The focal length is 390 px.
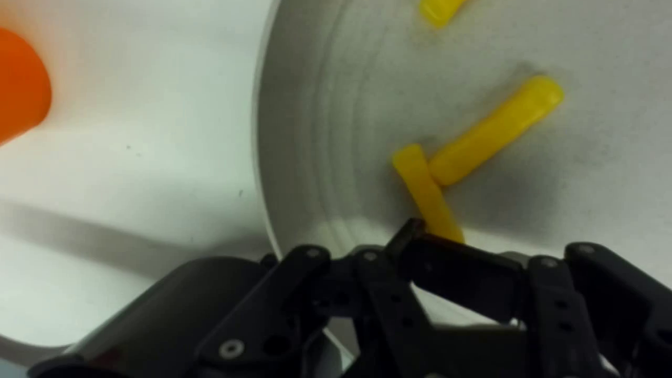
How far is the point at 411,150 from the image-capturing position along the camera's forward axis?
0.155 meters

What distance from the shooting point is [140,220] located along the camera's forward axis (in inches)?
7.87

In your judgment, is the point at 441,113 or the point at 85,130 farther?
the point at 85,130

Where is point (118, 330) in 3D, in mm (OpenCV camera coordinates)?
(-76, 49, 134)

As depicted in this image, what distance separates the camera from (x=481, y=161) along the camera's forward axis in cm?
14.9

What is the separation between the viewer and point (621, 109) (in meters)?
0.138

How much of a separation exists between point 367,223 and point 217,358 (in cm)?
9.7

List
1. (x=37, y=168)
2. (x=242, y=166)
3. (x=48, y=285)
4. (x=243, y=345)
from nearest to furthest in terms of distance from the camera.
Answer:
(x=243, y=345), (x=242, y=166), (x=37, y=168), (x=48, y=285)

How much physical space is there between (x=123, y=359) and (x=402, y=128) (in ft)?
0.412

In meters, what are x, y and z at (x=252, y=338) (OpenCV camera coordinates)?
(-0.020, 0.034, 0.090)

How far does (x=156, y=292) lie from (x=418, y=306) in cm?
11.6

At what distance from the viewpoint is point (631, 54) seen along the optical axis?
132 millimetres

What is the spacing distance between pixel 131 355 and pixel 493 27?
0.534 ft

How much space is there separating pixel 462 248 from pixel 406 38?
3.14 inches

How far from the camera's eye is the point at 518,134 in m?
0.144

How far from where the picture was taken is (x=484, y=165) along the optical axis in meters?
0.155

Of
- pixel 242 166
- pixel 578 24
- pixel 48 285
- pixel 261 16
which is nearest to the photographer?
pixel 578 24

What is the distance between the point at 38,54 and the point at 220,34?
9.1cm

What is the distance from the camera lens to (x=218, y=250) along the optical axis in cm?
19.7

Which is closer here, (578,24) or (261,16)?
(578,24)

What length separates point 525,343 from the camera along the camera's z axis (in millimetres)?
83

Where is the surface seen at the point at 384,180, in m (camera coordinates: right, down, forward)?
(0.019, -0.004, 0.164)

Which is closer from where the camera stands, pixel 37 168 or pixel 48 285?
pixel 37 168
